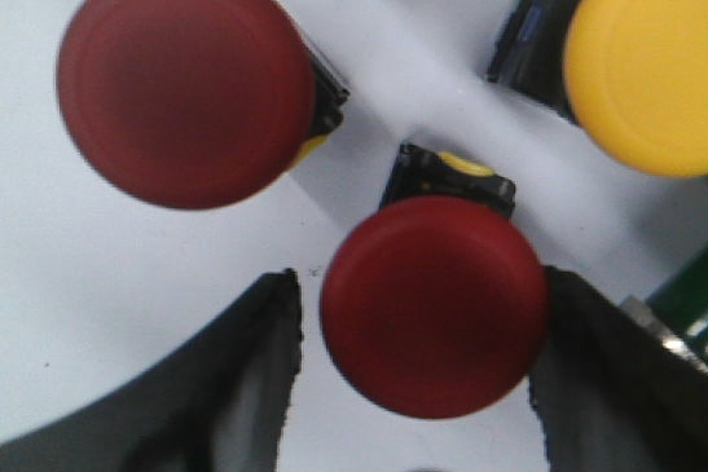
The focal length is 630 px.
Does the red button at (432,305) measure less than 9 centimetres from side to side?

yes

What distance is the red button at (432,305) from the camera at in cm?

10.5

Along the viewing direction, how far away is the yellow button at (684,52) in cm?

10.0

